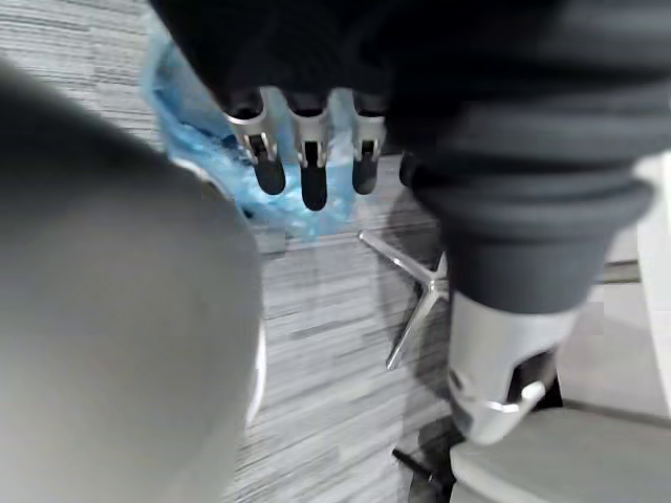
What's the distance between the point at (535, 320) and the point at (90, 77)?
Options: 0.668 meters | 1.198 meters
0.668 meters
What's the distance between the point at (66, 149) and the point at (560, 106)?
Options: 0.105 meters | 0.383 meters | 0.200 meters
0.105 meters
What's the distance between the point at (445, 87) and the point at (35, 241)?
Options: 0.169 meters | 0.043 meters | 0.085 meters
0.085 meters
